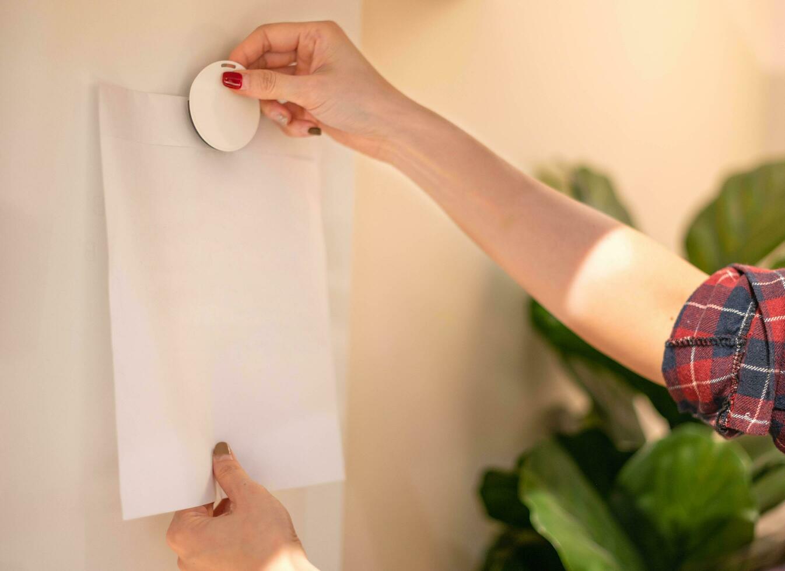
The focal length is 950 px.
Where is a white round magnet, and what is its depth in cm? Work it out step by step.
Pixel: (221, 109)
Edge pixels: (204, 67), (238, 148)
Span in pixels = √((238 − 204)² + (148 − 67)²) = 88 px
Physical span ≈ 5.9 cm
Depth = focal length × physical span ÷ span in pixels = 950 × 5.9 ÷ 88 = 63.7 cm
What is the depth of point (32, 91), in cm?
59.0
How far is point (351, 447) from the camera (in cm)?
82.1
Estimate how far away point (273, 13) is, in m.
0.691
